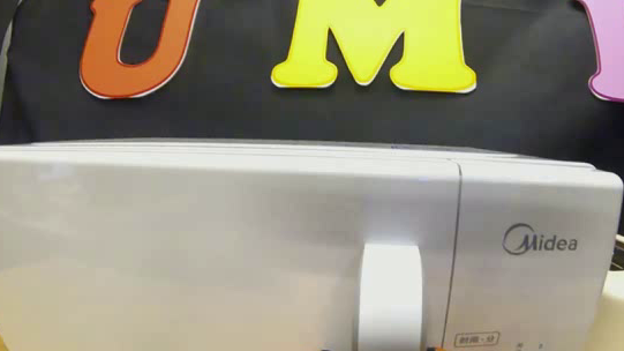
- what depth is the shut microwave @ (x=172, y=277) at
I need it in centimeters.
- 14.3 cm
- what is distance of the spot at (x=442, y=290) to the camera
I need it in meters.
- 0.125 m
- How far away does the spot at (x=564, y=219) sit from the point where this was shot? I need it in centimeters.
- 11.3 cm
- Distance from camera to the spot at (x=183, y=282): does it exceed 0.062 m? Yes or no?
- Yes
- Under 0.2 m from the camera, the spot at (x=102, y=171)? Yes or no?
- Yes
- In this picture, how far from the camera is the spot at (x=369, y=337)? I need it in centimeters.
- 10.3 cm
